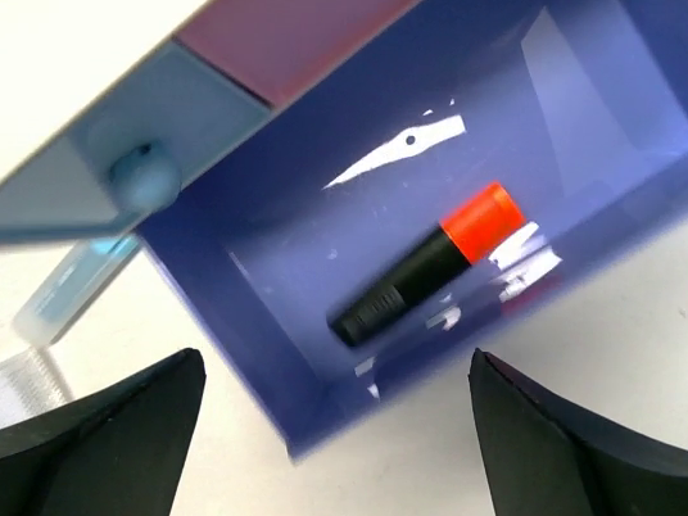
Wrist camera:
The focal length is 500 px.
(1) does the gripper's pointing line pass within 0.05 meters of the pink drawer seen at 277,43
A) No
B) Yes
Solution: A) No
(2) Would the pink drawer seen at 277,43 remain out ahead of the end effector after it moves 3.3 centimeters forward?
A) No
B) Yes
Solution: B) Yes
